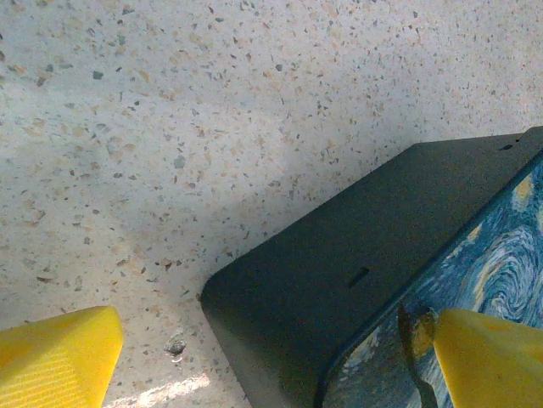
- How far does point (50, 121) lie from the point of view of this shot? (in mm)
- 103mm
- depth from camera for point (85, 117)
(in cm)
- 10.8cm
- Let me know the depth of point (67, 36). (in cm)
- 10.4cm
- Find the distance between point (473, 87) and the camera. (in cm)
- 24.0cm
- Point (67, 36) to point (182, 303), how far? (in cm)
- 10.1cm
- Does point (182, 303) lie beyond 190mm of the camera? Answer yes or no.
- No
